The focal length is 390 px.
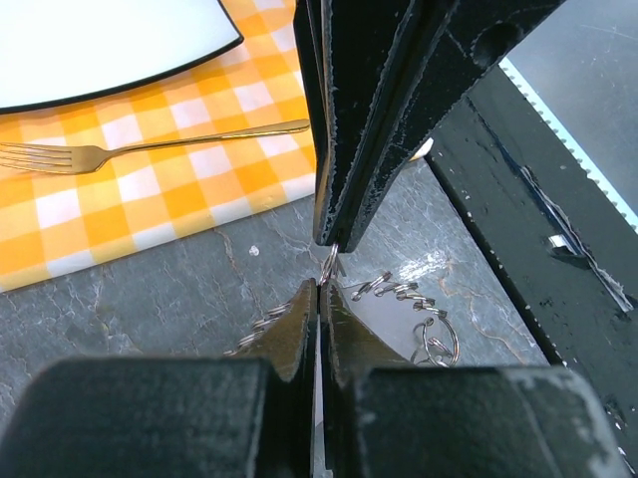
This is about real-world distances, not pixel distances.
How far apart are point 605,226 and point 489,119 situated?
122 millimetres

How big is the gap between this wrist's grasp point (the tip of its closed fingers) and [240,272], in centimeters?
12.0

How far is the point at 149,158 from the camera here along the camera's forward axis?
0.923 feet

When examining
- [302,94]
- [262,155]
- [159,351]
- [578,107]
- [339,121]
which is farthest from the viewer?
[578,107]

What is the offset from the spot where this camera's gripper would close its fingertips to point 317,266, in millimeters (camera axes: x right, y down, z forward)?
(-3, -1, 114)

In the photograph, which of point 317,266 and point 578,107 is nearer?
point 317,266

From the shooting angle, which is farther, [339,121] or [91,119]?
[91,119]

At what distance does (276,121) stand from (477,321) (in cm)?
20.7

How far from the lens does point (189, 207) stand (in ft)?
0.866

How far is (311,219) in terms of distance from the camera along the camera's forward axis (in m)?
0.277

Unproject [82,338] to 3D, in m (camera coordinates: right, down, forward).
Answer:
(-0.145, 0.059, 0.232)

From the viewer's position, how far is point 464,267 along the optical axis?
27.2 centimetres

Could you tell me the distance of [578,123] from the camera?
0.337m

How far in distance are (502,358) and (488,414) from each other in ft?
0.810

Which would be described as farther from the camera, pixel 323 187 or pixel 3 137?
pixel 3 137

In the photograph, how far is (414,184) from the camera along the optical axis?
29.8 centimetres

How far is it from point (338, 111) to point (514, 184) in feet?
0.845

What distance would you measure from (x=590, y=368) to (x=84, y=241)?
33.5 cm

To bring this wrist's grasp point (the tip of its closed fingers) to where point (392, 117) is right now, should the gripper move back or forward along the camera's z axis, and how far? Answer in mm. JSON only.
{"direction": "back", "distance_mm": 57}

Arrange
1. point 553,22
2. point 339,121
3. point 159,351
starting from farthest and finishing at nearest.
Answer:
point 553,22
point 159,351
point 339,121

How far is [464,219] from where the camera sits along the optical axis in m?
0.290

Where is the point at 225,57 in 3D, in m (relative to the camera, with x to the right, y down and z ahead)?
(-0.083, -0.154, 0.327)

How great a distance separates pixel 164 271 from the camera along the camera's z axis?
253mm

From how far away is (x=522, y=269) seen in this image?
27.5 cm

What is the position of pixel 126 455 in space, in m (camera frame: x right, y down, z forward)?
(-0.015, 0.016, 0.029)

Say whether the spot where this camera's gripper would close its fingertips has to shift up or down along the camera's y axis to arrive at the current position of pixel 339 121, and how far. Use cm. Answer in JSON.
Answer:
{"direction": "up", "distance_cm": 4.7}

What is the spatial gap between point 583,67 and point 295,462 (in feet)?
1.456
